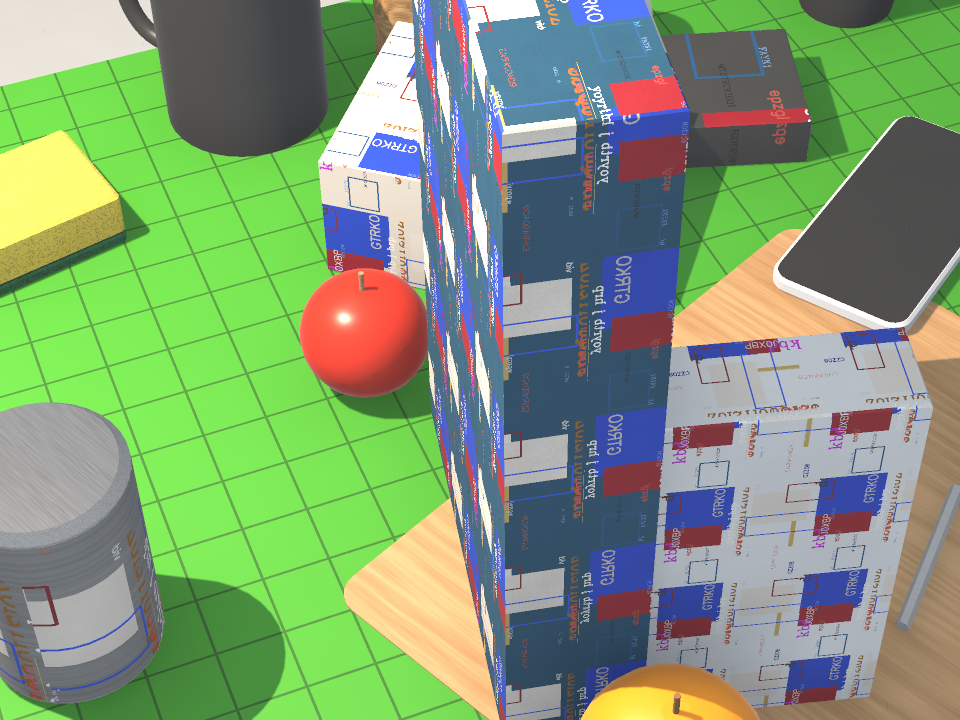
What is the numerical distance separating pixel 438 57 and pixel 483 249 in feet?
0.291

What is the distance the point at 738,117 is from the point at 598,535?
1.261 feet

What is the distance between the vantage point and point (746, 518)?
0.725 metres

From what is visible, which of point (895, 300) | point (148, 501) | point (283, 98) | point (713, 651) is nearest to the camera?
point (713, 651)

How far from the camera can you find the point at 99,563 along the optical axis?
30.22 inches

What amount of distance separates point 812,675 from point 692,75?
1.245 ft

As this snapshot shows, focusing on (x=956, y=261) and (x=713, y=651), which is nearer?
(x=713, y=651)

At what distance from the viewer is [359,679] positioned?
830 millimetres

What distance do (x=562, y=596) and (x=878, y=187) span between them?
1.250 feet

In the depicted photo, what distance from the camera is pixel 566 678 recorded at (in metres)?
0.774

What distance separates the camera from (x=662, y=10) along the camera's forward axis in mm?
1148

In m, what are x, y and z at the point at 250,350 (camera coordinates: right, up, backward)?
(-0.111, 0.005, -0.963)

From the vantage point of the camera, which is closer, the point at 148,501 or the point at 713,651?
the point at 713,651

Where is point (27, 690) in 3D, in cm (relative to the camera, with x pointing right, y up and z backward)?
(-18.5, -13.5, -81.7)

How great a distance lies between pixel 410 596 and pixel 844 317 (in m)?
0.266

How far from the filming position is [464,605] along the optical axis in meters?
0.854

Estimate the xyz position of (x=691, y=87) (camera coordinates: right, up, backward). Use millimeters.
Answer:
(112, 144, -1053)

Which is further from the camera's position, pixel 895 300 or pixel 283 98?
pixel 283 98

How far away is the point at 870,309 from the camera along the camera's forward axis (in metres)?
0.964

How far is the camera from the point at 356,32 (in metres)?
1.138

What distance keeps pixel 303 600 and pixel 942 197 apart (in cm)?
39.8

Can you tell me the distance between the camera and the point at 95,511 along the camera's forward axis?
75.4 cm

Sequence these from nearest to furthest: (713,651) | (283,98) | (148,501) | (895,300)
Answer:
(713,651) → (148,501) → (895,300) → (283,98)
